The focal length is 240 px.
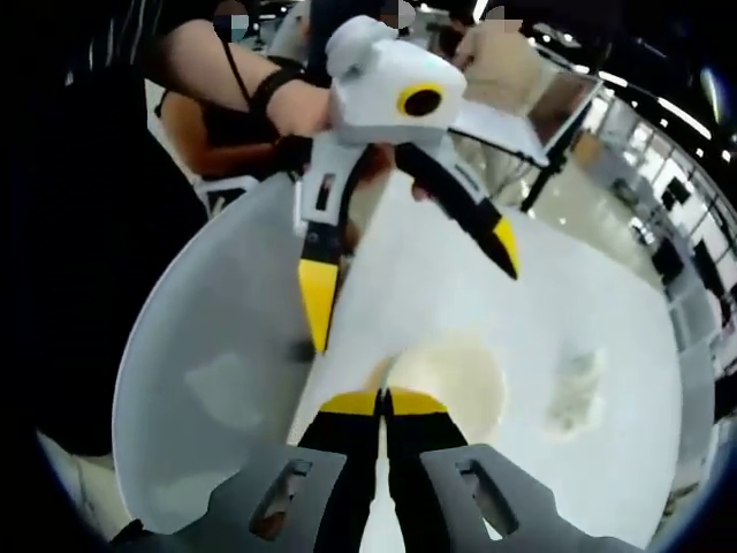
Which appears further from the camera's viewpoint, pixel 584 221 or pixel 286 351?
pixel 584 221

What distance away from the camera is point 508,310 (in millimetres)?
361

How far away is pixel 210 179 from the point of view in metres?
0.61

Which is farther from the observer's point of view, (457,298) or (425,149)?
(457,298)

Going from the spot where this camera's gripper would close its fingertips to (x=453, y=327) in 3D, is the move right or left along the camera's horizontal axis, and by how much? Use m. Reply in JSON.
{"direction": "right", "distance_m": 0.091}

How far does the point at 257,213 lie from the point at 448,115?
201mm

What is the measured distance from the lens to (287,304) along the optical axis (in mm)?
279

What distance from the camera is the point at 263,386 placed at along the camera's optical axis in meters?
0.25

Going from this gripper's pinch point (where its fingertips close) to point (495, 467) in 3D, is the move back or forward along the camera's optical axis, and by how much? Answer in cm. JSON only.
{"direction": "back", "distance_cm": 8.1}

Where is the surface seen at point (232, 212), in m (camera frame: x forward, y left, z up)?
(0.204, 0.148, 0.067)

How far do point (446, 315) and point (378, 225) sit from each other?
19.6cm

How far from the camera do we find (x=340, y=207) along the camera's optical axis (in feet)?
0.44

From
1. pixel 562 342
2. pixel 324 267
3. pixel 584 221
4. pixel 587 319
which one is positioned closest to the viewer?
pixel 324 267

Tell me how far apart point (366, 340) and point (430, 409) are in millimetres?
227

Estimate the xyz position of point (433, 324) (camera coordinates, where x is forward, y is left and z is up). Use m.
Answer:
(0.333, -0.073, -0.062)

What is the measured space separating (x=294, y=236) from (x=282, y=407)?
215 mm

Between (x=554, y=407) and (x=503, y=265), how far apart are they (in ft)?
0.90

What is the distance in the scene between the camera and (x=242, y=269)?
0.22 metres

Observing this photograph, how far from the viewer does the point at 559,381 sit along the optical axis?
29.6cm

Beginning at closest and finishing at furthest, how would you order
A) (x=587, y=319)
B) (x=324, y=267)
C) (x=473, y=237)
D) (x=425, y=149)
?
(x=324, y=267) < (x=425, y=149) < (x=473, y=237) < (x=587, y=319)

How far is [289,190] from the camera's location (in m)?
0.25

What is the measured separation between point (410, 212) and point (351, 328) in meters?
0.26

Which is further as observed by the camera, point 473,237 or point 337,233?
point 473,237

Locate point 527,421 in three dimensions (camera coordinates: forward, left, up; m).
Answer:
(0.262, -0.211, -0.203)

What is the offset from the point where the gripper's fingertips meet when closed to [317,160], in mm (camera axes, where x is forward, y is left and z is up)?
(4, 50, 128)

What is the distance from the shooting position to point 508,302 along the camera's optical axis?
371 millimetres

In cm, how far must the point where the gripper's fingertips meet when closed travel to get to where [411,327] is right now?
20.1
